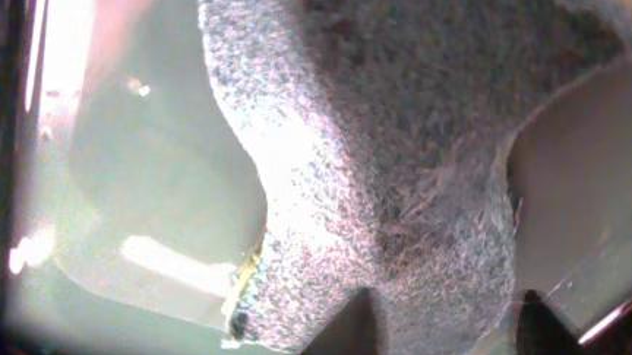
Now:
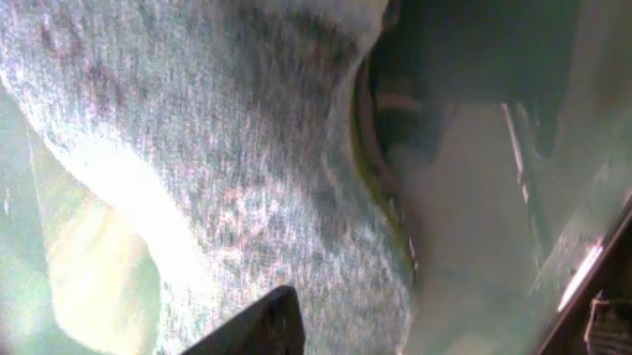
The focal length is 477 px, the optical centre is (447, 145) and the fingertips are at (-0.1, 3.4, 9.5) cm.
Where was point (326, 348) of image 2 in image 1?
[421, 326]
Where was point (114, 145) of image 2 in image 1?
[313, 100]
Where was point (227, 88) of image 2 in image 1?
[475, 67]
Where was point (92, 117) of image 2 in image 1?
[304, 67]
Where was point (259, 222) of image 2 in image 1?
[425, 201]
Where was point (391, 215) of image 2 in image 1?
[512, 208]
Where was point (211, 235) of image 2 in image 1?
[378, 207]
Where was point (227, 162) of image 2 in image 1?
[433, 138]
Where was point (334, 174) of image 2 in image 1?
[496, 163]
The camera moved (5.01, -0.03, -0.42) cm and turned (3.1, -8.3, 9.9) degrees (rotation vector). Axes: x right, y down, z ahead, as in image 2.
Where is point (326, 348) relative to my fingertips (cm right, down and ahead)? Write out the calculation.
Match in image 1: (421, 326)
Lens distortion: small
Without the rotation = (421, 326) rotated by (-3.1, 8.3, -9.9) degrees = (525, 353)
Parallax in x = 525 - 326 = 199 px
Pixels from centre = 525 - 447 = 78 px
Depth = (focal length × move right - pixels from centre × move ahead) / parallax = (477 × 5.01 - 78 × (-0.42)) / 199 = (2389.77 - (-32.76)) / 199 = 2422.53 / 199 = 12.2 cm
Right of the camera = (x - centre x) × depth / focal length = (326 - 447) × 12.2 / 477 = -3.1 cm
Down from the camera = (y - centre y) × depth / focal length = (348 - 145) × 12.2 / 477 = 5.2 cm
Offset = (right, down, depth) - fingertips = (-3.1, 5.2, 12.2) - (-0.1, 3.4, 9.5) = (-3.0, 1.8, 2.7) cm
Is that point where the fingertips would close? no
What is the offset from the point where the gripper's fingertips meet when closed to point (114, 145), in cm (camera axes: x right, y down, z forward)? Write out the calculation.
Match in image 1: (313, 100)
Lens distortion: small
Without the rotation = (313, 100) rotated by (-3.1, 8.3, -9.9) degrees = (382, 144)
Parallax in x = 382 - 114 = 268 px
Pixels from centre = 382 - 447 = -65 px
Depth = (focal length × move right - pixels from centre × move ahead) / parallax = (477 × 5.01 - (-65) × (-0.42)) / 268 = (2389.77 - 27.3) / 268 = 2362.47 / 268 = 8.8 cm
Right of the camera = (x - centre x) × depth / focal length = (114 - 447) × 8.8 / 477 = -6.1 cm
Down from the camera = (y - centre y) × depth / focal length = (145 - 145) × 8.8 / 477 = 0.0 cm
Offset = (right, down, depth) - fingertips = (-6.1, 0.0, 8.8) - (-0.1, 3.4, 9.5) = (-6.0, -3.4, -0.7) cm
Is that point where the fingertips would close? no
